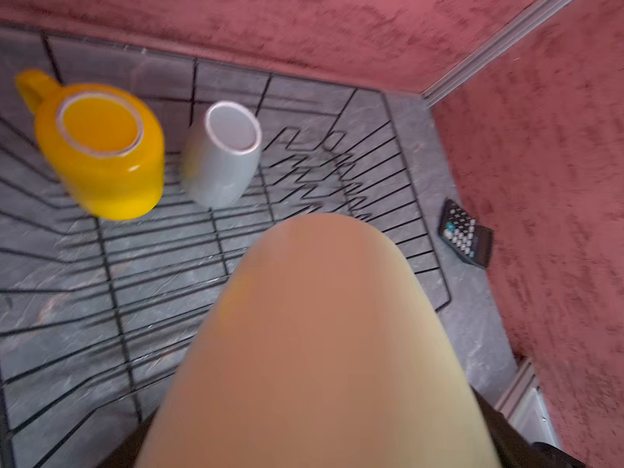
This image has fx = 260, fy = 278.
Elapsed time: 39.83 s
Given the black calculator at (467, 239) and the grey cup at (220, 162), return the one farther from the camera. black calculator
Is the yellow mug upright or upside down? Upside down
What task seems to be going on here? Cups are apparently being placed in or taken from a wire rack.
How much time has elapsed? 39.83 s
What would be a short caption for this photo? Gripper above a wire dish rack
